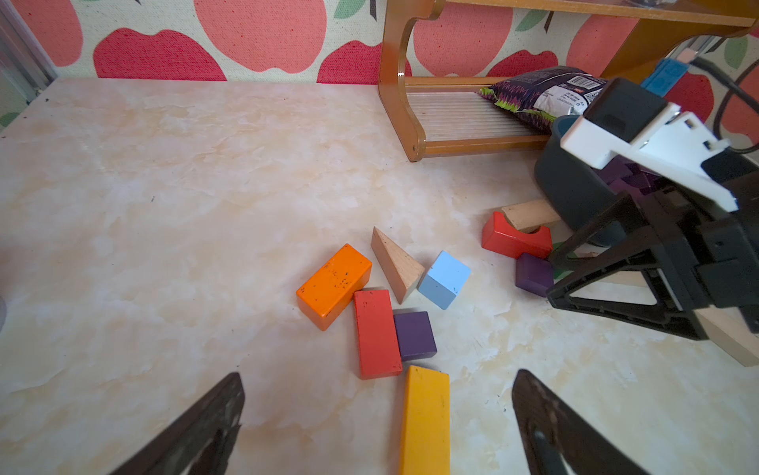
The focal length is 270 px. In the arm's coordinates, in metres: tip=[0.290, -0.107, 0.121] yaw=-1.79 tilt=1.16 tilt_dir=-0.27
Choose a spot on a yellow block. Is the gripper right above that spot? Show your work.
Yellow block: at (425, 439)
Where the gripper would land: (355, 420)
Offset right in the image ≈ 0.043 m
Offset up in the image ≈ -0.010 m
Image right, in the arm's axes = (cos(yaw), sin(yaw)) = (cos(-1.79), sin(-1.79)) = (-0.217, -0.976)
Image up, in the arm's axes = (-sin(yaw), cos(yaw)) = (0.976, -0.217)
Move = offset right × image right + offset up × image up = 0.043 × (-0.217, -0.976) + (-0.010) × (0.976, -0.217) = (-0.019, -0.040) m
Goal = tip + move = (0.290, -0.107) + (-0.019, -0.040) = (0.271, -0.147) m
Length of the move = √((-0.019)² + (-0.040)²) = 0.044 m
Lined up (within 0.02 m)? 0.044 ≥ 0.02, so no
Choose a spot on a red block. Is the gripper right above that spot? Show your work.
Red block: at (378, 340)
Where the gripper would land: (355, 420)
Offset right in the image ≈ 0.013 m
Offset up in the image ≈ 0.046 m
Image right, in the arm's axes = (cos(yaw), sin(yaw)) = (cos(-1.79), sin(-1.79)) = (-0.217, -0.976)
Image up, in the arm's axes = (-sin(yaw), cos(yaw)) = (0.976, -0.217)
Move = offset right × image right + offset up × image up = 0.013 × (-0.217, -0.976) + 0.046 × (0.976, -0.217) = (0.042, -0.023) m
Goal = tip + move = (0.290, -0.107) + (0.042, -0.023) = (0.332, -0.130) m
Length of the move = √(0.042² + (-0.023)²) = 0.048 m
Lined up (within 0.02 m)? 0.048 ≥ 0.02, so no
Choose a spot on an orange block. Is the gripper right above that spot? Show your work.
Orange block: at (325, 294)
Where the gripper would land: (355, 420)
Offset right in the image ≈ -0.028 m
Offset up in the image ≈ 0.072 m
Image right, in the arm's axes = (cos(yaw), sin(yaw)) = (cos(-1.79), sin(-1.79)) = (-0.217, -0.976)
Image up, in the arm's axes = (-sin(yaw), cos(yaw)) = (0.976, -0.217)
Move = offset right × image right + offset up × image up = -0.028 × (-0.217, -0.976) + 0.072 × (0.976, -0.217) = (0.076, 0.012) m
Goal = tip + move = (0.290, -0.107) + (0.076, 0.012) = (0.366, -0.095) m
Length of the move = √(0.076² + 0.012²) = 0.077 m
Lined up (within 0.02 m)? 0.077 ≥ 0.02, so no
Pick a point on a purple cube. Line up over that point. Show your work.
Purple cube: at (417, 347)
Where the gripper would land: (355, 420)
Offset right in the image ≈ 0.044 m
Offset up in the image ≈ 0.043 m
Image right, in the arm's axes = (cos(yaw), sin(yaw)) = (cos(-1.79), sin(-1.79)) = (-0.217, -0.976)
Image up, in the arm's axes = (-sin(yaw), cos(yaw)) = (0.976, -0.217)
Move = offset right × image right + offset up × image up = 0.044 × (-0.217, -0.976) + 0.043 × (0.976, -0.217) = (0.032, -0.052) m
Goal = tip + move = (0.290, -0.107) + (0.032, -0.052) = (0.322, -0.159) m
Length of the move = √(0.032² + (-0.052)²) = 0.061 m
Lined up already (within 0.02 m)? 0.061 ≥ 0.02, so no
